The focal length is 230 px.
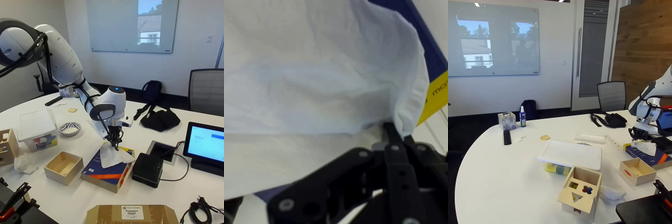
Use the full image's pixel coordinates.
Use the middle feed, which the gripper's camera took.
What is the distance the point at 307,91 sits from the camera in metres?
0.161

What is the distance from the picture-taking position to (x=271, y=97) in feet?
0.537

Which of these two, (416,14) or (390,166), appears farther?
(416,14)

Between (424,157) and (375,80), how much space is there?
6.3 centimetres

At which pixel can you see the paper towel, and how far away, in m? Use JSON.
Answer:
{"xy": [292, 87], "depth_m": 0.161}

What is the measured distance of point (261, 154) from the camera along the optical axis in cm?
17.6

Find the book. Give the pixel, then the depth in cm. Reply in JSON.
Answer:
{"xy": [442, 88], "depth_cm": 16.5}

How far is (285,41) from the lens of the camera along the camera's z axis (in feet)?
0.509

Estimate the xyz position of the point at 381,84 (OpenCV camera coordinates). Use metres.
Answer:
(0.031, -0.019, 0.154)

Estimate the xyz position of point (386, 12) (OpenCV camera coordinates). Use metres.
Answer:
(0.031, -0.062, 0.139)

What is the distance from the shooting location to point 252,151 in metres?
0.175

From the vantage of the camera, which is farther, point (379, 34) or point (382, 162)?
point (379, 34)

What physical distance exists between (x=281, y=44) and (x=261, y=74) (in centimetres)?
2.4

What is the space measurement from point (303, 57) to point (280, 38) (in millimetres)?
18

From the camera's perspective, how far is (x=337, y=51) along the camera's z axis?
0.156 metres

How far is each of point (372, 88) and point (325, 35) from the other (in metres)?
0.047

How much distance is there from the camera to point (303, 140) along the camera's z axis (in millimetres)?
174

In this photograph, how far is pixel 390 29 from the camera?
0.142 m

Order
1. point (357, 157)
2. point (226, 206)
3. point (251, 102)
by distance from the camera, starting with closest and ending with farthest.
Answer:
point (357, 157), point (251, 102), point (226, 206)
